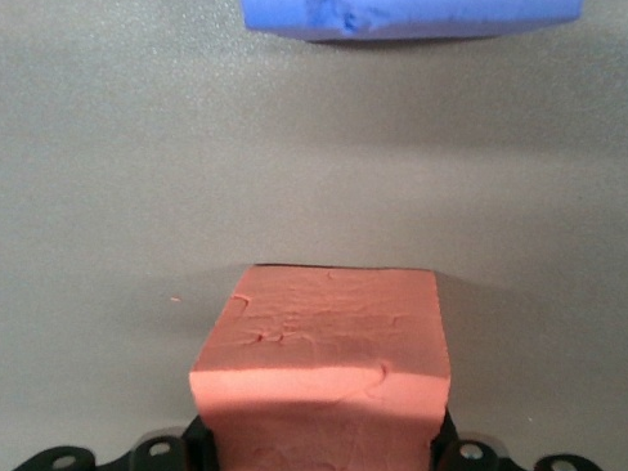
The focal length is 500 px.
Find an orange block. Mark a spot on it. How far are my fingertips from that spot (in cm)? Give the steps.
Where the fingertips would meet: at (330, 423), depth ≈ 16.4 cm
Orange block: at (319, 377), depth ≈ 11.6 cm
Ahead = object depth - fingertip depth = 11.6 - 16.4 = -4.8 cm
Right of the fingertips ≈ 0.1 cm
Down from the fingertips ≈ -2.9 cm
Straight-line distance = √(ahead² + right² + down²) = √((-4.8)² + 0.1² + (-2.9)²) = 5.6 cm
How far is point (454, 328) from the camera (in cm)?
17.5
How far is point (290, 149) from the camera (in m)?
0.158
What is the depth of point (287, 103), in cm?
15.3
